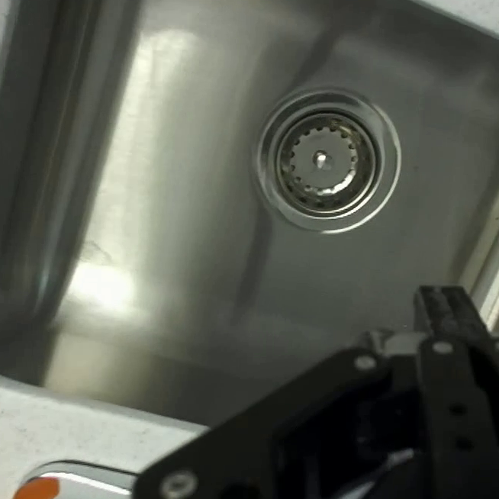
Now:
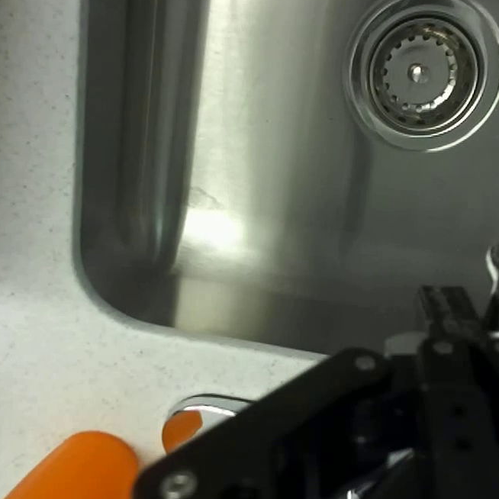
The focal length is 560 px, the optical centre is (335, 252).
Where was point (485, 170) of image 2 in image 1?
[375, 255]
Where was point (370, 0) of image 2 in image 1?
[284, 90]
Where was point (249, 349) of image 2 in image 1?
[122, 415]
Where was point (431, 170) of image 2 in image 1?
[326, 250]
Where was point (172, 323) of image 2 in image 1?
[42, 382]
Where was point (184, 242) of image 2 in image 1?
[69, 296]
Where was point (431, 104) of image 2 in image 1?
[331, 190]
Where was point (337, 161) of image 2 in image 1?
[238, 232]
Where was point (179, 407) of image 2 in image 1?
[36, 473]
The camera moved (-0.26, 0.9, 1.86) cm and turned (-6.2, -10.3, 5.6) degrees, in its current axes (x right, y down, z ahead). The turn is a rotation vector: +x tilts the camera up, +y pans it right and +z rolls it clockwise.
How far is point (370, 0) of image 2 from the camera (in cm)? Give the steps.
Match in image 1: (284, 90)
Lens distortion: small
With the camera's turn undone = (284, 90) rotated by (6.2, 10.3, -5.6) degrees = (366, 24)
Shift in y = 24 - 0 = 24 px
Pixels from centre = 24 - 252 = -228 px
Depth = (focal length * move down - pixels from centre * move ahead) / shift = (560 * 0.9 - (-228) * 1.86) / 24 = (504 - (-424.08)) / 24 = 928.08 / 24 = 38.7 cm
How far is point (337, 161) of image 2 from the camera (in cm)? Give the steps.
Match in image 1: (238, 232)
Lens distortion: small
With the camera's turn undone = (238, 232) rotated by (6.2, 10.3, -5.6) degrees = (335, 176)
Shift in y = 176 - 161 = 15 px
Pixels from centre = 176 - 252 = -76 px
Depth = (focal length * move down - pixels from centre * move ahead) / shift = (560 * 0.9 - (-76) * 1.86) / 15 = (504 - (-141.36)) / 15 = 645.36 / 15 = 43.0 cm
